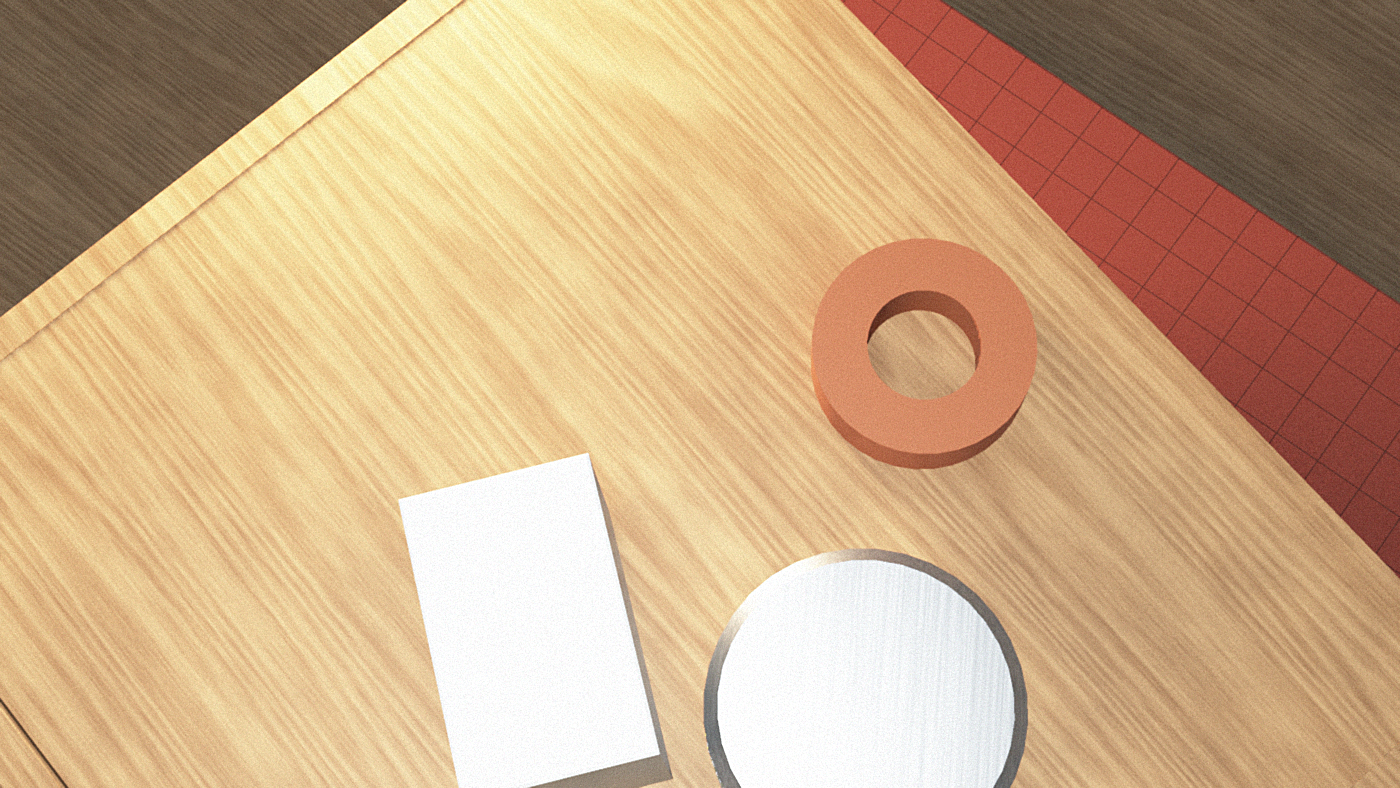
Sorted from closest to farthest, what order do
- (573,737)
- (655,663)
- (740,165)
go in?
(573,737) < (655,663) < (740,165)

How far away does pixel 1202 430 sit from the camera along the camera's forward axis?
59.8 cm

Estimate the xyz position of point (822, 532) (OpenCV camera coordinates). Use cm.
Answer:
(3.5, 3.9, 59.4)

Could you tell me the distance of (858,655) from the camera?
54.9 cm

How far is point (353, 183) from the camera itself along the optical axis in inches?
24.66

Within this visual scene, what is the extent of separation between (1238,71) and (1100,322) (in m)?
1.402

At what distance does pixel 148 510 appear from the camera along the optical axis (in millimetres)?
602

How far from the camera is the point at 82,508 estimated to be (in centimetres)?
60.3

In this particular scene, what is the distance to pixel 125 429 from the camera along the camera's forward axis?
23.96 inches

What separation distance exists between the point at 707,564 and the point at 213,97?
147.4cm

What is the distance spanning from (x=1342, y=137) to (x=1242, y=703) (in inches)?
56.52

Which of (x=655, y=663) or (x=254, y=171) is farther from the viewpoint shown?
(x=254, y=171)

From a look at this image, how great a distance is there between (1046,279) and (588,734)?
0.201 meters

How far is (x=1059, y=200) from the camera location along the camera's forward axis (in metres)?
1.145

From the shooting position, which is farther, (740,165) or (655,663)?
(740,165)

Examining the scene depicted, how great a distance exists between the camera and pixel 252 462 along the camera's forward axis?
60.5 cm

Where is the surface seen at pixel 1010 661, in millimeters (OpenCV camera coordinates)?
(81, 70, 549)

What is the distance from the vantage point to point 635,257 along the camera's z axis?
0.617 metres

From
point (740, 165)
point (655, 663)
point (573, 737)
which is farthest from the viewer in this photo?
point (740, 165)

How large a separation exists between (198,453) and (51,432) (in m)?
0.044

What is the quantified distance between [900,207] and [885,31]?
577mm

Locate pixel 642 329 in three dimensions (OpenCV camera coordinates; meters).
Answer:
(-0.017, -0.019, 0.611)
